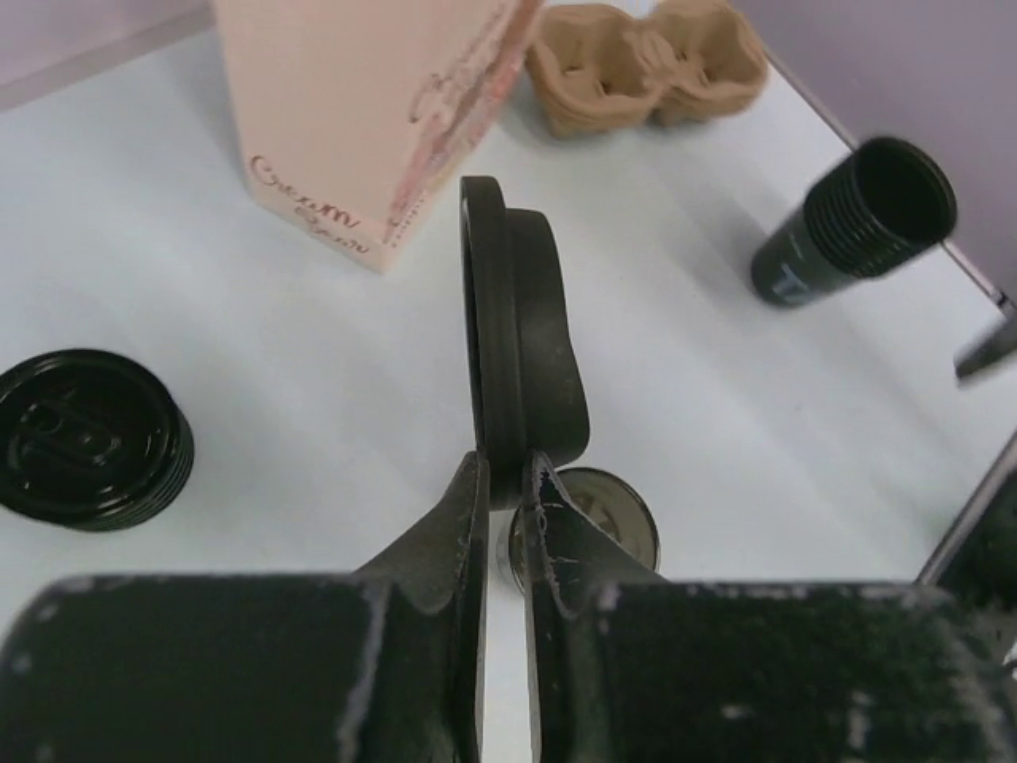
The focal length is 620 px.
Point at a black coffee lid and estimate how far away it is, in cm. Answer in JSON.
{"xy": [97, 444], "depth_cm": 32.5}
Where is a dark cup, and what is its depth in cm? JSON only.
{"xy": [860, 234], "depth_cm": 42.6}
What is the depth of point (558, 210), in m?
0.52
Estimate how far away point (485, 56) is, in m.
0.35
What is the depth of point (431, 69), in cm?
27.9
